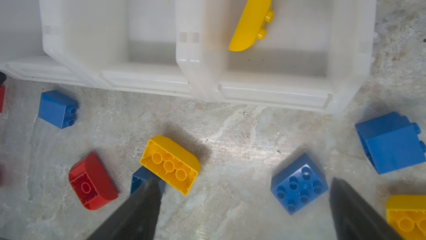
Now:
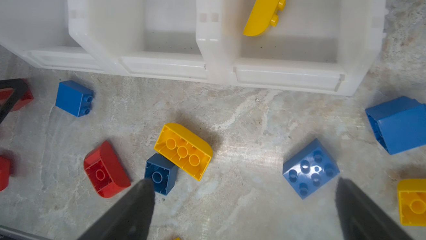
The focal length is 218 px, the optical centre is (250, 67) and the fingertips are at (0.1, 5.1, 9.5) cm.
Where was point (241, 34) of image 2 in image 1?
[227, 49]
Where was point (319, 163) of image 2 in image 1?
[307, 180]
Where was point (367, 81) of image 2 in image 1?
[357, 97]
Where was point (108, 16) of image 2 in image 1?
[86, 30]
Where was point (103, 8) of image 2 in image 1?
[80, 23]
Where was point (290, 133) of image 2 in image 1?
[279, 147]
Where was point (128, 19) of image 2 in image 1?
[108, 30]
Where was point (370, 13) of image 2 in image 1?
[358, 35]
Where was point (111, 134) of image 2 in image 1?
[97, 145]
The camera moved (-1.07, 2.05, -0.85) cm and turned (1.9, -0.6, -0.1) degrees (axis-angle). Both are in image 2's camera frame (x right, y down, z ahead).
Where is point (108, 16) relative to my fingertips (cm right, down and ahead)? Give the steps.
Same point in image 1: (86, 30)
Lens distortion: small
Without the rotation = (86, 30) rotated by (-1.9, 0.6, 0.1) degrees = (90, 37)
Parallax in y = 37 - 16 = 21 px
Pixels from centre = 37 - 67 = -30 px
Depth = (focal length * move down - pixels from centre * move ahead) / parallax = (218 * 2.05 - (-30) * (-0.85)) / 21 = (446.9 - 25.5) / 21 = 421.4 / 21 = 20.1 cm
Right of the camera: about -13.0 cm
Down from the camera: about -4.4 cm
Offset = (right, down, depth) - fingertips = (-13.0, -4.4, 20.1) - (0.1, 5.1, 9.5) = (-13.1, -9.5, 10.6) cm
Between the fingers? no
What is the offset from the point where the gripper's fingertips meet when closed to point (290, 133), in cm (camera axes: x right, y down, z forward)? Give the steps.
Same point in image 1: (279, 147)
Lens distortion: small
Without the rotation = (279, 147) rotated by (-1.9, 0.6, 0.1) degrees = (282, 155)
Parallax in y = 155 - 133 = 22 px
Pixels from centre = 155 - 67 = 88 px
Depth = (focal length * move down - pixels from centre * move ahead) / parallax = (218 * 2.05 - 88 * (-0.85)) / 22 = (446.9 - (-74.8)) / 22 = 521.7 / 22 = 23.7 cm
Right of the camera: about 4.4 cm
Down from the camera: about 6.7 cm
Offset = (right, down, depth) - fingertips = (4.4, 6.7, 23.7) - (0.1, 5.1, 9.5) = (4.3, 1.6, 14.2) cm
Between the fingers? no
